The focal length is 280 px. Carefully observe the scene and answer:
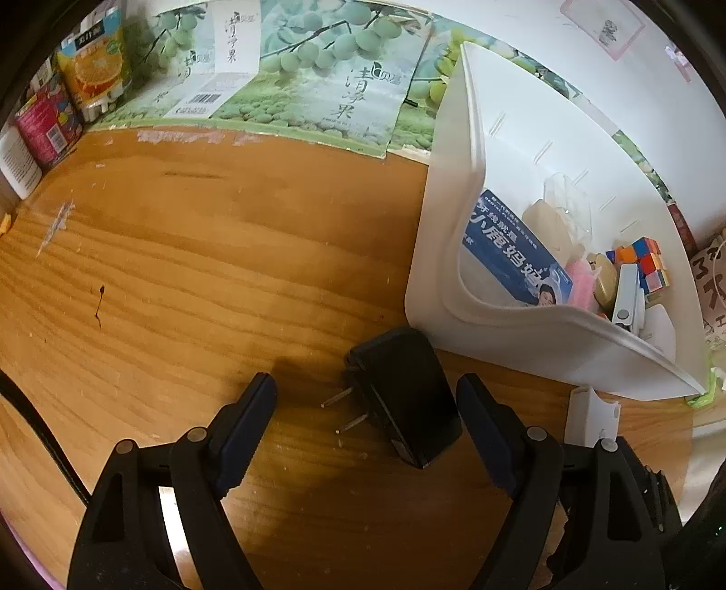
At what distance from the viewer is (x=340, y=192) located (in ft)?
0.535

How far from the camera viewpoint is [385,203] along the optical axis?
16.7 cm

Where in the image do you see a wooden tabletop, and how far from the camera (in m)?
(191,282), 0.126 m

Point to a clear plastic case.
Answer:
(570, 207)

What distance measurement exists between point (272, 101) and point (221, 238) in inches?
5.84

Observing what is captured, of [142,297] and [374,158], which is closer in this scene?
[142,297]

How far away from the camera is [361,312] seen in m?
0.139

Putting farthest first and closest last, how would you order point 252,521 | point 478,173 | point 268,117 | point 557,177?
point 557,177
point 268,117
point 252,521
point 478,173

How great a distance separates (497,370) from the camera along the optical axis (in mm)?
143

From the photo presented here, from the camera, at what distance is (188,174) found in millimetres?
148

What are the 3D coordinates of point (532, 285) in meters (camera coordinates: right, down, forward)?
(0.086, -0.009, 0.124)

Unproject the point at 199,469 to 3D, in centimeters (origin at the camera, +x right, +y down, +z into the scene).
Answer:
(-4.3, 4.4, 5.5)

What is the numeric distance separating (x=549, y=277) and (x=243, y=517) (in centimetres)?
19.9

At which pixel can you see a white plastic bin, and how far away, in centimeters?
(454,218), 7.6 centimeters

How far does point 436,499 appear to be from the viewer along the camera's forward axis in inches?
4.45

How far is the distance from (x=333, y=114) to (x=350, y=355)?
195 millimetres

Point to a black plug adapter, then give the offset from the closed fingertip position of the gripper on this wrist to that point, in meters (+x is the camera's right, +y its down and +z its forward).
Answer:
(406, 395), offset (0.017, 0.002, -0.025)

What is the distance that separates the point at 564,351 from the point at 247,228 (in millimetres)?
165

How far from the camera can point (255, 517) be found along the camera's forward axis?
0.094 metres

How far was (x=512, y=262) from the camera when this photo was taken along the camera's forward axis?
0.126m

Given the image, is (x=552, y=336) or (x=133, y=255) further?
(x=133, y=255)
